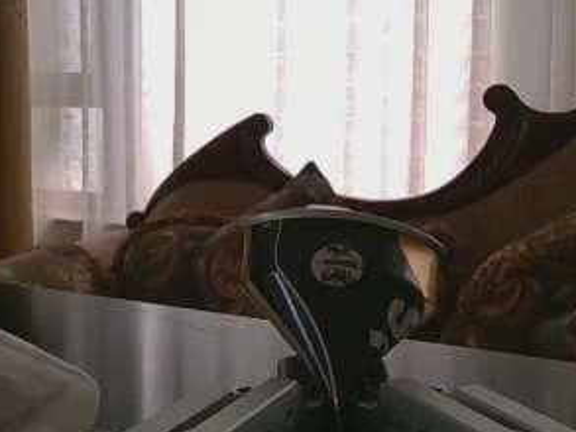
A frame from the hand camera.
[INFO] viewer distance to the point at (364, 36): 2.25 metres
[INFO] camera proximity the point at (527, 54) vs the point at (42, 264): the point at (42, 264)
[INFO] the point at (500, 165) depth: 1.60 metres
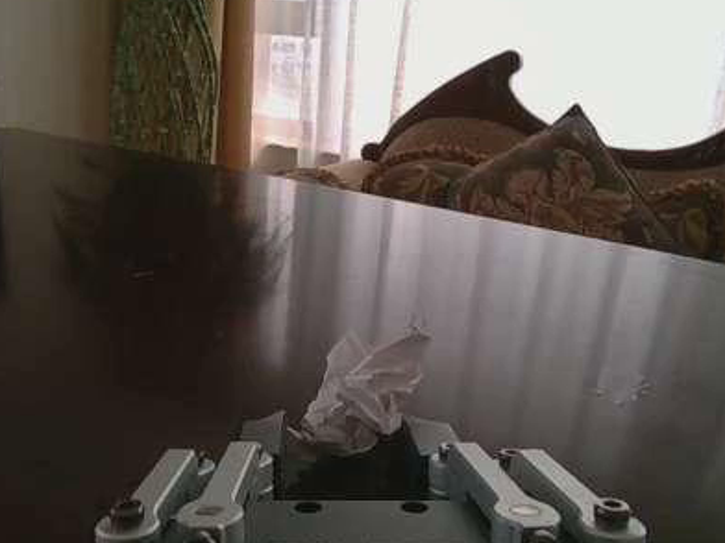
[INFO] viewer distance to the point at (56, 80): 2.58 metres
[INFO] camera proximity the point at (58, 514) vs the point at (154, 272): the point at (58, 514)
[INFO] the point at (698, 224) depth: 1.37 metres
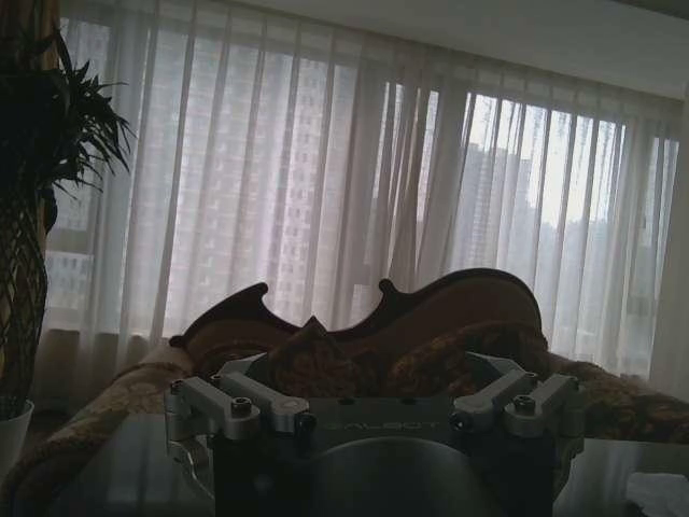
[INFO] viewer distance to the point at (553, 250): 2.70 metres
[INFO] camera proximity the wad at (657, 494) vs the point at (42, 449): the wad at (657, 494)
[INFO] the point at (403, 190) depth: 2.51 metres
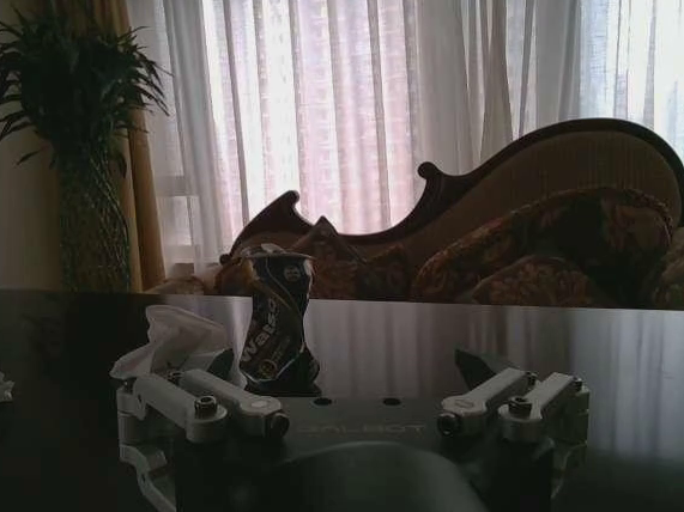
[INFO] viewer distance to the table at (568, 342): 0.39 metres
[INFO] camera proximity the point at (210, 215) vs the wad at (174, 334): the wad at (174, 334)
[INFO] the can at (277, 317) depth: 0.32 metres
